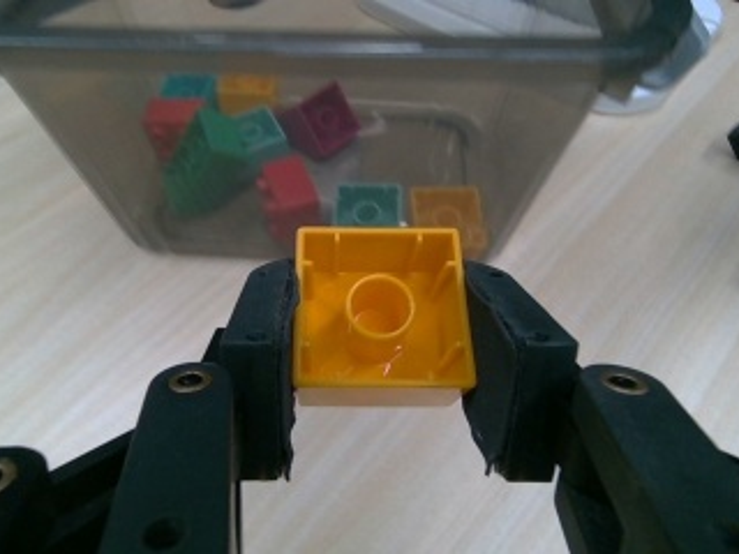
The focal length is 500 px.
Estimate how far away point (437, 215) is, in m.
0.216
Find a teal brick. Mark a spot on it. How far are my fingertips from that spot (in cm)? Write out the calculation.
Where the fingertips would meet: at (375, 310), depth ≈ 11.4 cm
Teal brick: at (368, 201), depth ≈ 20.7 cm
Ahead = object depth - fingertip depth = 20.7 - 11.4 = 9.3 cm
Right of the fingertips ≈ 0.5 cm
Down from the fingertips ≈ -3.8 cm
Distance = √(ahead² + right² + down²) = √(9.3² + 0.5² + (-3.8)²) = 10.1 cm
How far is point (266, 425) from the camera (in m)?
0.077
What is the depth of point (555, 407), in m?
0.075
